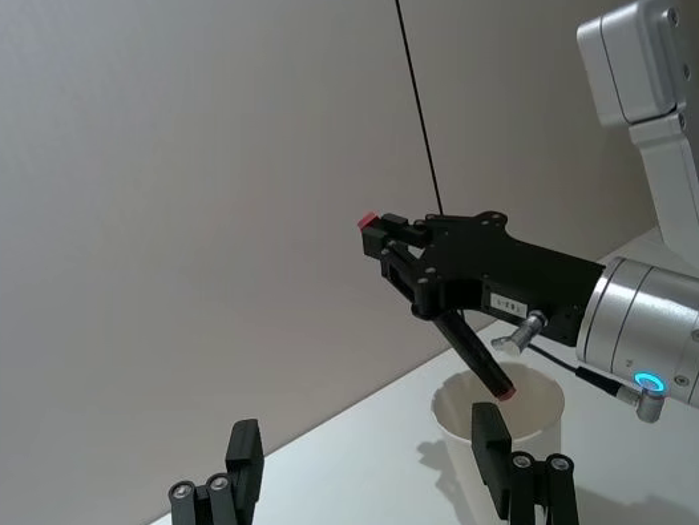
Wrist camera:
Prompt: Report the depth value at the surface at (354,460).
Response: 533 mm

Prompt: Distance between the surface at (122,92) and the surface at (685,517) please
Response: 576 mm

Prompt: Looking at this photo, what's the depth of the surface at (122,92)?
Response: 438 mm

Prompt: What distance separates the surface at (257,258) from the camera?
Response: 538 mm

